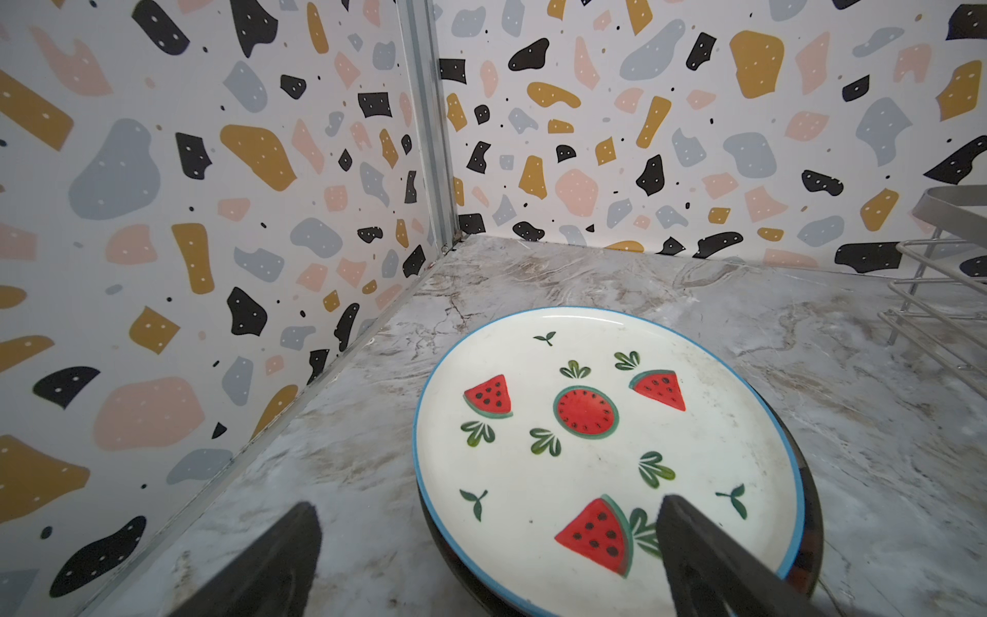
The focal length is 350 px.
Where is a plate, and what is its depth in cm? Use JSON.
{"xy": [611, 418], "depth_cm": 21.6}
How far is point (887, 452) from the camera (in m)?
0.22
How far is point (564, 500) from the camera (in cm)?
17.8
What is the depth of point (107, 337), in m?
0.22
